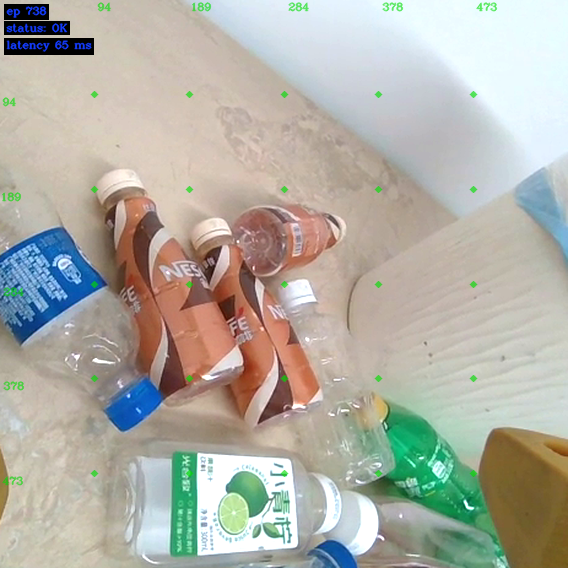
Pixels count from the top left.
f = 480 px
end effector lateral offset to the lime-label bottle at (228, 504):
Left: 0.5 cm
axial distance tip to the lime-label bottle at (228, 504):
12.1 cm
